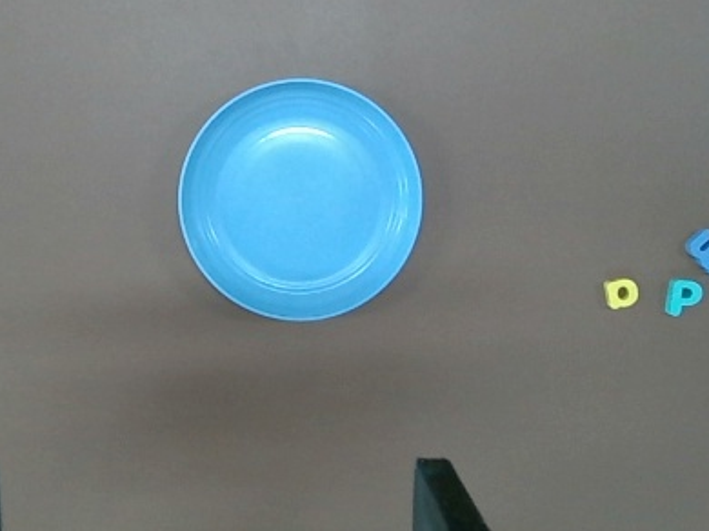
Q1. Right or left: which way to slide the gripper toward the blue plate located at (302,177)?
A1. Hmm, right.

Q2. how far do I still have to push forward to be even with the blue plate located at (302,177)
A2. 42.7 centimeters ahead.

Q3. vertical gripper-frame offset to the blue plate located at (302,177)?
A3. About 5.1 centimeters up.

